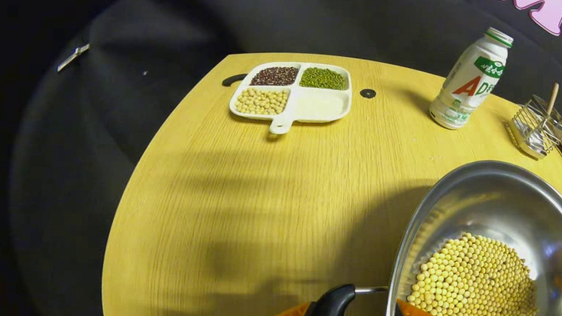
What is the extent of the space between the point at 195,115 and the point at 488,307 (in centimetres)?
44.7

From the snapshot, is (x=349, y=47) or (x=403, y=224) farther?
(x=349, y=47)

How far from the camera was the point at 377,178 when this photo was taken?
0.745 feet

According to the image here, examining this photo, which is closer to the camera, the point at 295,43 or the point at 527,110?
the point at 527,110

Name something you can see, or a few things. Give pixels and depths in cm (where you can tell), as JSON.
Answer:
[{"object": "wooden-handled utensil", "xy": [553, 98]}, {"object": "white drink bottle", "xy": [468, 80], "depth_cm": 21.5}, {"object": "round wooden table", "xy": [238, 210], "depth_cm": 21.1}, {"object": "steel pot", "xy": [504, 210], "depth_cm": 15.2}]

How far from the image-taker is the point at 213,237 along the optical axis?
194mm

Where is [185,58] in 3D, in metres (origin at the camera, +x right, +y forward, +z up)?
(-0.260, 0.500, 0.290)

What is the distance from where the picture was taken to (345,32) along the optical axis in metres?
0.449

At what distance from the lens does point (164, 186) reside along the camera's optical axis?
0.780ft

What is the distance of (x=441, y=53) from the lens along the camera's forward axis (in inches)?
17.22

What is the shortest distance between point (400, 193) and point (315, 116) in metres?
0.142

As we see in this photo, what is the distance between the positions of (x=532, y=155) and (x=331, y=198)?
0.401 meters

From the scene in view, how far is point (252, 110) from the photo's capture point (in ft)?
0.945

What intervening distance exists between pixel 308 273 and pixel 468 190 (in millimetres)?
165

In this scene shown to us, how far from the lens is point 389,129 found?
0.282 metres

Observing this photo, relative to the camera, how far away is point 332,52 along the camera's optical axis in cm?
49.2

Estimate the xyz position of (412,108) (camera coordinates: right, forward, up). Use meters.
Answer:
(0.200, 0.321, 0.100)

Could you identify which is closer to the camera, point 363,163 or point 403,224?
point 403,224
